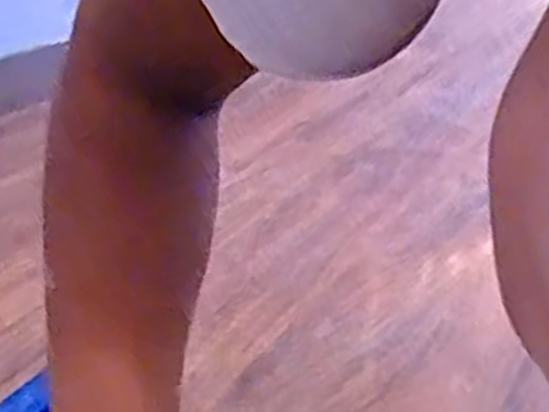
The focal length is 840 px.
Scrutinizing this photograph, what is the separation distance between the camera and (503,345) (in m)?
0.71

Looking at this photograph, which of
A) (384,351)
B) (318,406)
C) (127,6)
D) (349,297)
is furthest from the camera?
(349,297)

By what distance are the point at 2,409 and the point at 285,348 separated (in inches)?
9.15

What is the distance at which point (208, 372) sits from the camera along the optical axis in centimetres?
63.6

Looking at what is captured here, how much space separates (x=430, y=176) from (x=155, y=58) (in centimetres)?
62.3

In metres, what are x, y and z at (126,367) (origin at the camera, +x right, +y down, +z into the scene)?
(-0.072, 0.079, 0.401)

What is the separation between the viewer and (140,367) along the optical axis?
0.40 m

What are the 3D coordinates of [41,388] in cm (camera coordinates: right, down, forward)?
(-16.4, 12.8, 57.1)

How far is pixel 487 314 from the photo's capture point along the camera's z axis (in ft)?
2.46

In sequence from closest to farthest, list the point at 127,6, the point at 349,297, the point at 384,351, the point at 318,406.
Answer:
the point at 127,6 → the point at 318,406 → the point at 384,351 → the point at 349,297

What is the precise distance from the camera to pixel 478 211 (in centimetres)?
92.0

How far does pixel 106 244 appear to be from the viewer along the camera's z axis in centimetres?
41.3

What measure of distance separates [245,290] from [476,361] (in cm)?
20.4

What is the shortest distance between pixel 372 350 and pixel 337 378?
0.163ft

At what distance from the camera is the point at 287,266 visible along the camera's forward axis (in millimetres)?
781

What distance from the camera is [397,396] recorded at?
64.1cm

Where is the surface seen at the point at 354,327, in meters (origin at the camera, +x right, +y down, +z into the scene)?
(0.068, 0.104, 0.709)

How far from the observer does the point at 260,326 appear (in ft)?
2.27

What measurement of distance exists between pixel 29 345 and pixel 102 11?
1.117 feet

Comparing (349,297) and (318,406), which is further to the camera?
(349,297)

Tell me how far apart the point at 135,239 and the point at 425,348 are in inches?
14.15

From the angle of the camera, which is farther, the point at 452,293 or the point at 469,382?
the point at 452,293

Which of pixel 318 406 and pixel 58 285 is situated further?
pixel 318 406
